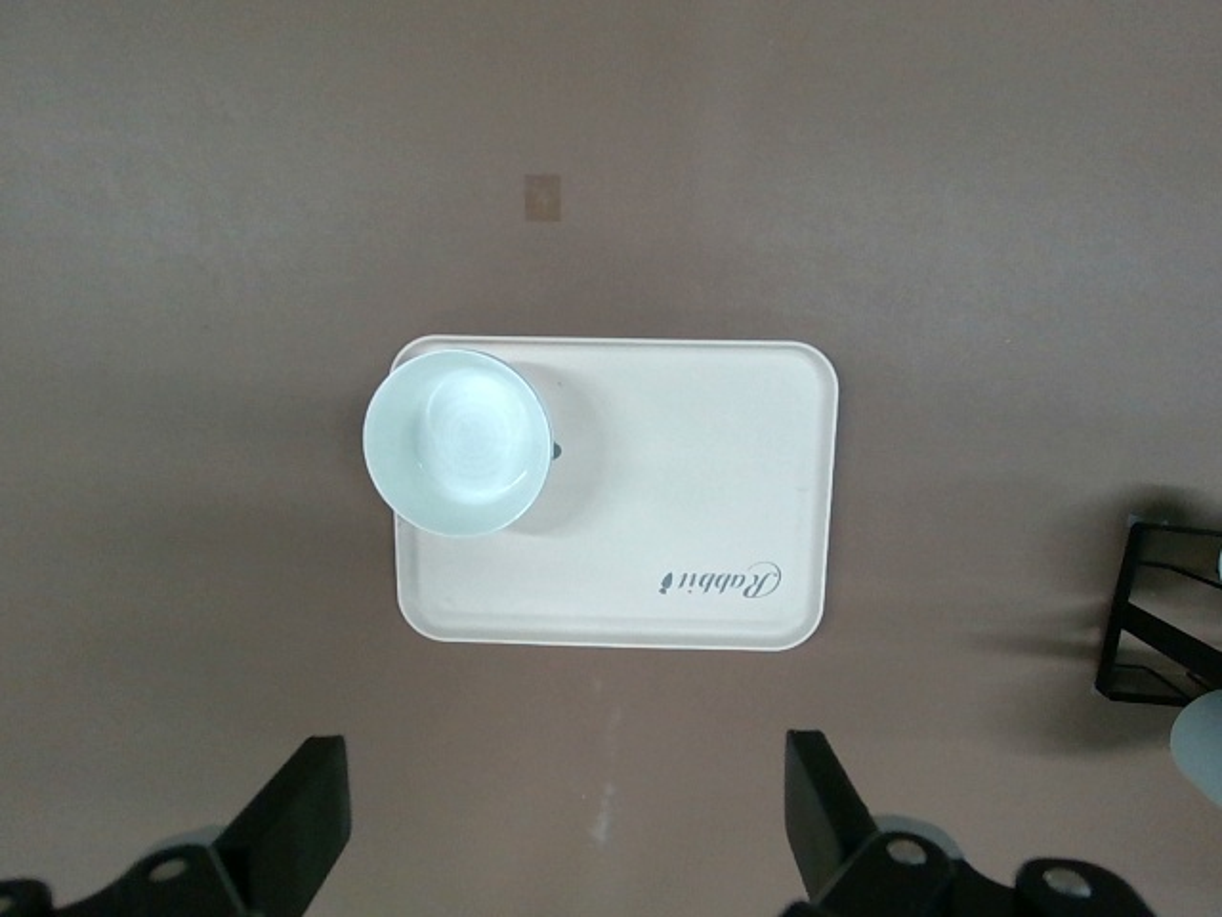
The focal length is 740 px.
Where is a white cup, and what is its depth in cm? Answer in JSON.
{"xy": [455, 444], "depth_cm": 50.5}
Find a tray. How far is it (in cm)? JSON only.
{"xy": [688, 480], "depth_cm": 52.2}
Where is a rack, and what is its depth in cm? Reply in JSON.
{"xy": [1154, 633], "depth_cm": 49.4}
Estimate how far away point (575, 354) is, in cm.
50.8
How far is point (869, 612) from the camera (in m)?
0.536
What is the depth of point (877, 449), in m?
0.514
